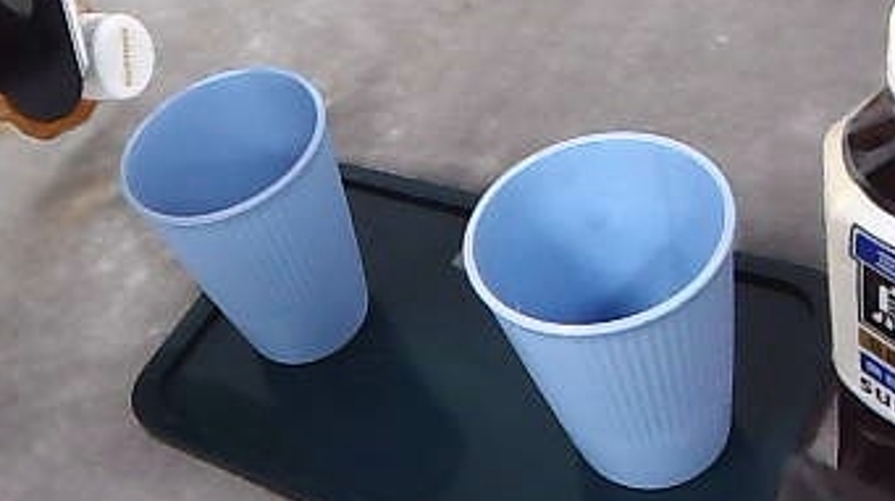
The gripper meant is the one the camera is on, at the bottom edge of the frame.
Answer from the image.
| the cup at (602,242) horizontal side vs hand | Right |
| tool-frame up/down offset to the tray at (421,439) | Down: 17.4 cm |
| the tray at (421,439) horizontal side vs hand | Right |
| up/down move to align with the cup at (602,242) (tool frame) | Down: 8.7 cm |
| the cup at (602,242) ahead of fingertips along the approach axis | 27.7 cm |
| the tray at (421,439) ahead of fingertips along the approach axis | 29.0 cm |
